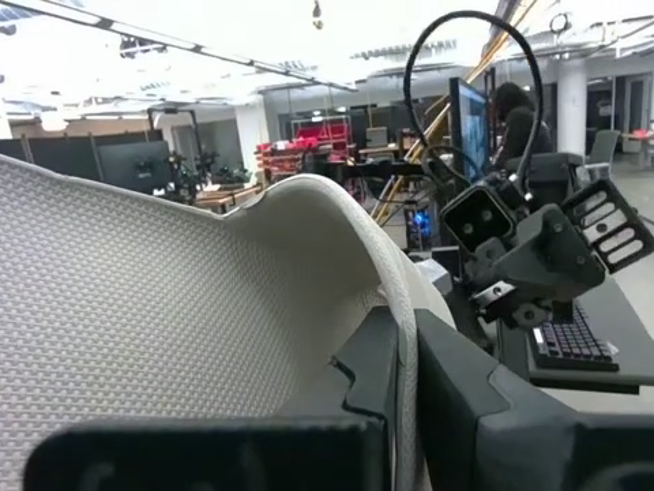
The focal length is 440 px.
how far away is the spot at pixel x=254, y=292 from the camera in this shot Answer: 6.2 in
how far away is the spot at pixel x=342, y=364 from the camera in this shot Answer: 2.9 in
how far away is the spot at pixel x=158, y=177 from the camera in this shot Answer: 183.5 in
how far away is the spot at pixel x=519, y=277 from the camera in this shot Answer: 11.5 in
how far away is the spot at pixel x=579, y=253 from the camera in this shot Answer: 10.8 in
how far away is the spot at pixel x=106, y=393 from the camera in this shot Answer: 4.9 in
